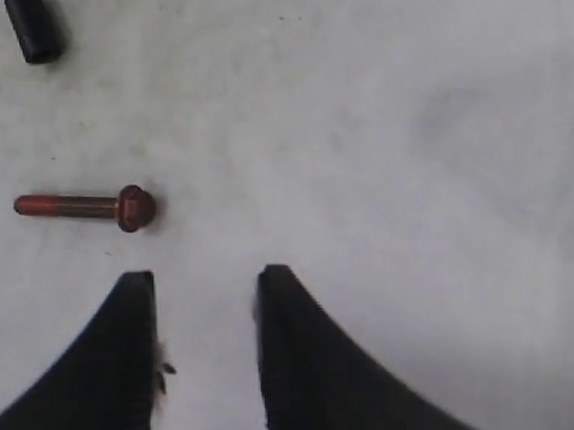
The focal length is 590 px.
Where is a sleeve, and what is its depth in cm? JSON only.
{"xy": [33, 25], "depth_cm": 26.6}
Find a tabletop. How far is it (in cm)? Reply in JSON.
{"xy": [387, 51], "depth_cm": 21.9}
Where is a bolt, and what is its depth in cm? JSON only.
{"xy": [87, 207], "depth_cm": 25.5}
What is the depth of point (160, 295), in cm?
25.1
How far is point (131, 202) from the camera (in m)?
0.241
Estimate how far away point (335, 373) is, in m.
0.080
